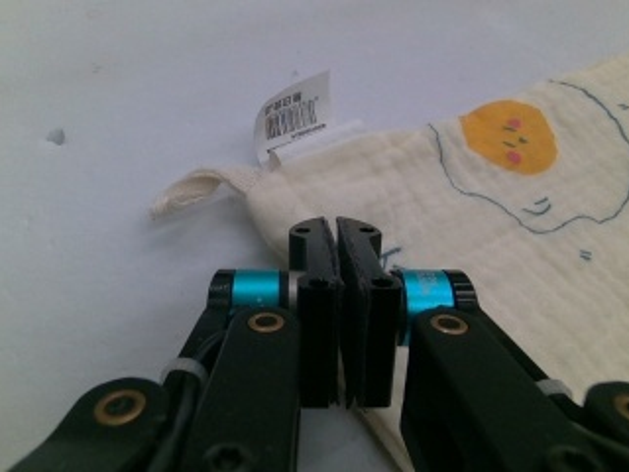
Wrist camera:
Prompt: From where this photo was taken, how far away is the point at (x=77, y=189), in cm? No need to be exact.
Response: 12 centimetres.

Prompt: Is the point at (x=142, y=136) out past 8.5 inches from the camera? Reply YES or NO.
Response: NO.

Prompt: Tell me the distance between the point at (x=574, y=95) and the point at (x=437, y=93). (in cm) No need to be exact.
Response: 6 centimetres.

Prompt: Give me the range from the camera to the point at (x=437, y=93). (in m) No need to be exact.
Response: 0.17 metres.

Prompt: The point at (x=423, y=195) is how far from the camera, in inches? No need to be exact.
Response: 6 inches.

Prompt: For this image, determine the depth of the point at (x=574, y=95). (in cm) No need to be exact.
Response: 18 centimetres.

